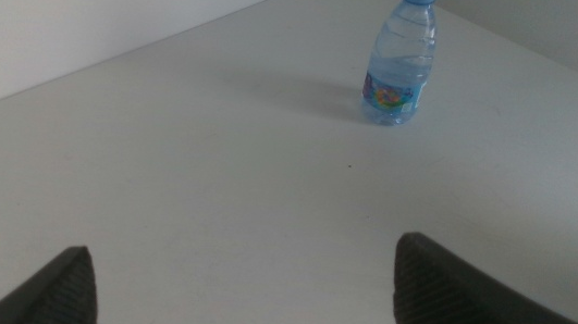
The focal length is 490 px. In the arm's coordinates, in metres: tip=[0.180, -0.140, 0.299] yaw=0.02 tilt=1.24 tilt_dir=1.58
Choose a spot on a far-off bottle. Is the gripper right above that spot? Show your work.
Far-off bottle: at (397, 57)
Going straight down, the gripper lands: below the image
Error right in the image ≈ 0.173 m
Error up in the image ≈ 0.376 m
Image right, in the arm's axes = (cos(yaw), sin(yaw)) = (cos(0.02), sin(0.02)) = (1.000, 0.020)
Image up, in the arm's axes = (-sin(yaw), cos(yaw)) = (-0.020, 1.000)
Move = error right × image right + error up × image up = 0.173 × (1.000, 0.020) + 0.376 × (-0.020, 1.000) = (0.165, 0.379) m
New position = tip + move = (0.180, -0.140) + (0.165, 0.379) = (0.345, 0.239) m
Distance to move = √(0.165² + 0.379²) = 0.413 m
Lined up (within 0.02 m)? 0.413 ≥ 0.02, so no
